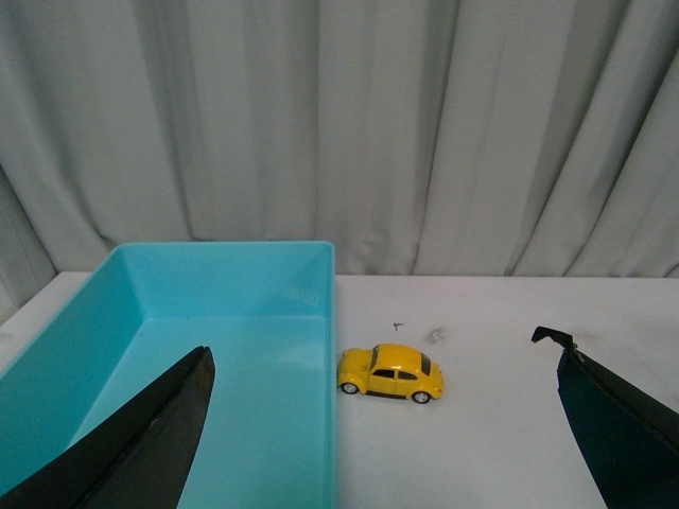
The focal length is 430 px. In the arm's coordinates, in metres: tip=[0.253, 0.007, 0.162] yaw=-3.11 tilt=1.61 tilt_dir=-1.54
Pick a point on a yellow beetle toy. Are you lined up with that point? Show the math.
Yellow beetle toy: at (390, 372)
Going straight down, the gripper lands: below the image
Error right in the image ≈ 0.045 m
Error up in the image ≈ 0.228 m
Image right, in the arm's axes = (cos(yaw), sin(yaw)) = (cos(-3.11), sin(-3.11)) = (-1.000, -0.032)
Image up, in the arm's axes = (-sin(yaw), cos(yaw)) = (0.032, -1.000)
Move = error right * image right + error up * image up = 0.045 * (-1.000, -0.032) + 0.228 * (0.032, -1.000) = (-0.038, -0.229) m
New position = tip + move = (0.253, 0.007) + (-0.038, -0.229) = (0.215, -0.222) m
Length of the move = sqrt((-0.038)^2 + (-0.229)^2) = 0.232 m
Lined up (within 0.02 m)? 0.232 >= 0.02, so no
